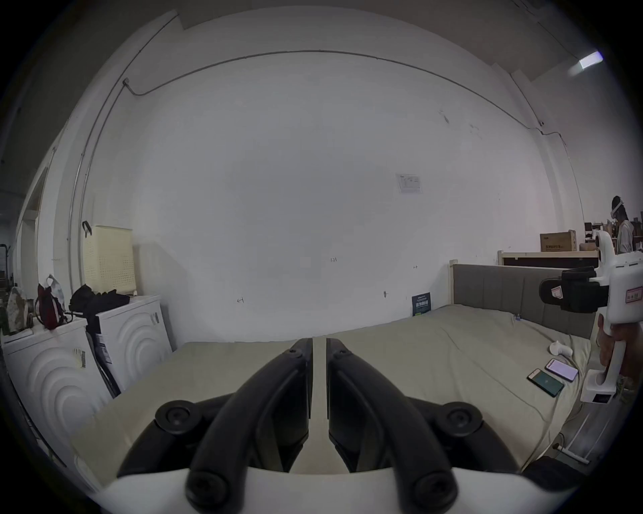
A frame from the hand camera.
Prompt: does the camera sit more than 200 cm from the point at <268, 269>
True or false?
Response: false

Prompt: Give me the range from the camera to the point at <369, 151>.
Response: 126.3 cm

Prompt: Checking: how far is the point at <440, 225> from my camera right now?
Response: 132.9 cm

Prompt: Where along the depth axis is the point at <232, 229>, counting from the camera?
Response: 115.9 cm

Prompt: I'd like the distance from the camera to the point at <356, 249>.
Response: 124.8 cm

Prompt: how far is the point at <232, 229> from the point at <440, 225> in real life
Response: 155.2 cm

